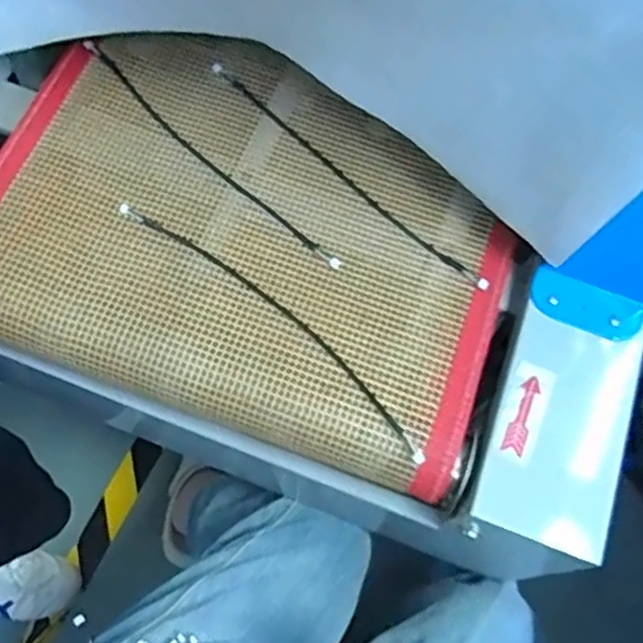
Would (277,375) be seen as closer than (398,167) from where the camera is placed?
Yes

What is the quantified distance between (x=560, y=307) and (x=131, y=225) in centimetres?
31.5

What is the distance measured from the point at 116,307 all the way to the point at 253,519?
0.227 meters

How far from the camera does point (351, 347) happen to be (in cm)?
49.8

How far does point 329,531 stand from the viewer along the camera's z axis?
0.603 meters

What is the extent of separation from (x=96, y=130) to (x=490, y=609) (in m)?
0.490

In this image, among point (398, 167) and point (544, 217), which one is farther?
point (398, 167)

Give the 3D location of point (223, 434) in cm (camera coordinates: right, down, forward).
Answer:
(-7.1, 8.2, 51.3)

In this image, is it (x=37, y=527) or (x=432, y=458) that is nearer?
(x=432, y=458)

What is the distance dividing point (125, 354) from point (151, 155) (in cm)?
15.8

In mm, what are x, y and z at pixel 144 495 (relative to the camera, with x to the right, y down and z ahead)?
(-251, 247, 997)

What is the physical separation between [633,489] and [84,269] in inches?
37.26

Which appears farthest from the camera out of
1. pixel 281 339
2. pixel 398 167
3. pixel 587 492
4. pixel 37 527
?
pixel 37 527

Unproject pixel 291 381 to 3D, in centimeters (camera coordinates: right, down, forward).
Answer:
(-2.1, 4.2, 49.7)

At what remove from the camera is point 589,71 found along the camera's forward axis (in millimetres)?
405

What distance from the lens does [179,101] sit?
1.870 ft

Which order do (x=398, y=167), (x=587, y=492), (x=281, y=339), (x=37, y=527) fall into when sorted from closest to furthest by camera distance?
(x=587, y=492), (x=281, y=339), (x=398, y=167), (x=37, y=527)

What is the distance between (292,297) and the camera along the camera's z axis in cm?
50.7

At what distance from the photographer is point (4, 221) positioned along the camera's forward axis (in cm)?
50.9

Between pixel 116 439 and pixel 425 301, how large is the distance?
640 mm

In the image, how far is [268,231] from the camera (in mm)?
532

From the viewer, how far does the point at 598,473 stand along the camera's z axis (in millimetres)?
462

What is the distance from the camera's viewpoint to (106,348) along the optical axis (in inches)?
19.96
